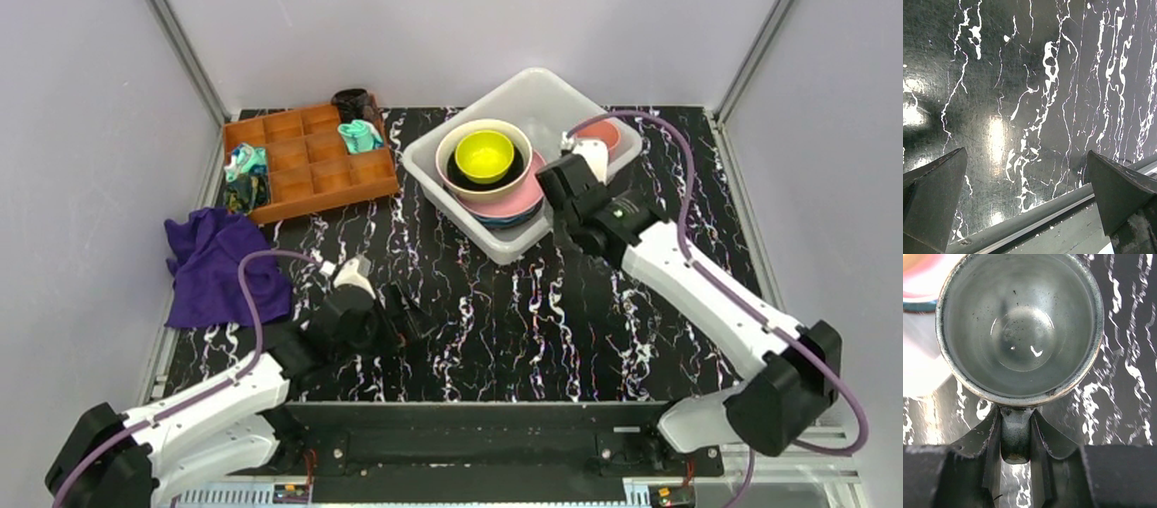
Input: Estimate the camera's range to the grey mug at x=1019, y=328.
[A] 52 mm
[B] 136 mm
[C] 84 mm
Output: B
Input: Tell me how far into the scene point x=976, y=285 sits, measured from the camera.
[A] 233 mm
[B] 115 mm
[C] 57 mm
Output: B
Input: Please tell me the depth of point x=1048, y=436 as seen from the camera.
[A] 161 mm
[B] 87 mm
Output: B
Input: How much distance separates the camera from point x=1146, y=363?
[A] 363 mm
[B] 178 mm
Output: A
